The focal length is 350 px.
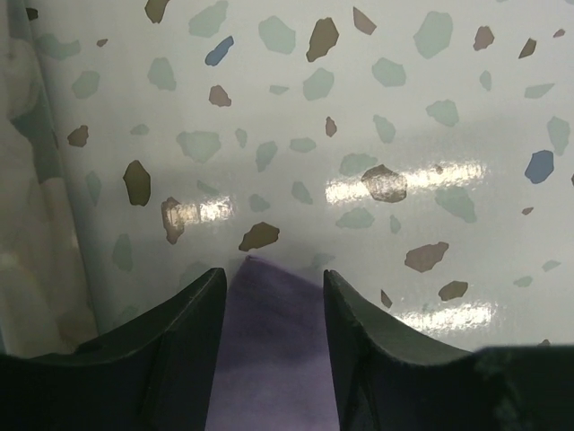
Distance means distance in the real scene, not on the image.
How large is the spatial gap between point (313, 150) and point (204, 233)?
62 millimetres

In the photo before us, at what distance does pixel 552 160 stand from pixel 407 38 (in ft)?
0.282

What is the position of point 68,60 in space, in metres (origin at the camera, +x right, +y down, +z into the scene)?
(-0.101, -0.071, 0.156)

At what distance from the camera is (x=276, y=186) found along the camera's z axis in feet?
0.521

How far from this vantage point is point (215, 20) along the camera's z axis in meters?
0.155

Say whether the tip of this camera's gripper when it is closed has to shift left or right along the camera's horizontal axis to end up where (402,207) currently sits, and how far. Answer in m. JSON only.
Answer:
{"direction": "right", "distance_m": 0.058}

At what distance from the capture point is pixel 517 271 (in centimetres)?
16.0

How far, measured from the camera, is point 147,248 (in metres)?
0.161

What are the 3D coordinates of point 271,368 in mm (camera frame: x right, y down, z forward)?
(-10, 70, 163)

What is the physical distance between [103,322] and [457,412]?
165mm

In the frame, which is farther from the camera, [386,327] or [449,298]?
[449,298]

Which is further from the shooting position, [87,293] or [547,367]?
[87,293]

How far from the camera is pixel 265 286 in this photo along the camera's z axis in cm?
16.0

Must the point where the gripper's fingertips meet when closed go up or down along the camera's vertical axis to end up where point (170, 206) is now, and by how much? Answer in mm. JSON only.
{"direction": "up", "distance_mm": 30}

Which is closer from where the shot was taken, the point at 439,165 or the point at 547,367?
the point at 547,367

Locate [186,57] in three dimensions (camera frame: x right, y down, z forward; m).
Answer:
(-0.048, -0.072, 0.156)

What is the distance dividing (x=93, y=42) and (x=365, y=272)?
161mm

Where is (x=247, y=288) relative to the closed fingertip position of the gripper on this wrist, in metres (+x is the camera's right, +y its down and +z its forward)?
(-0.013, 0.008, 0.012)

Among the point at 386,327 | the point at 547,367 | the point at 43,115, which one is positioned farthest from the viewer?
the point at 43,115

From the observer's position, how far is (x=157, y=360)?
0.232 ft

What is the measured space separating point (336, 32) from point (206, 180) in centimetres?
8.8

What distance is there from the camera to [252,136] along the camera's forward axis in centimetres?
15.8

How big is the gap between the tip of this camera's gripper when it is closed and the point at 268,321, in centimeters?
2.7

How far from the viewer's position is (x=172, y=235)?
0.160 meters

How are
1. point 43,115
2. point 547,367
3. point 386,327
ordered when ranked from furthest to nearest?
point 43,115
point 386,327
point 547,367

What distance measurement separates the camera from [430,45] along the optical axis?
155 millimetres

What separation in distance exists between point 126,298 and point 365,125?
0.446 ft
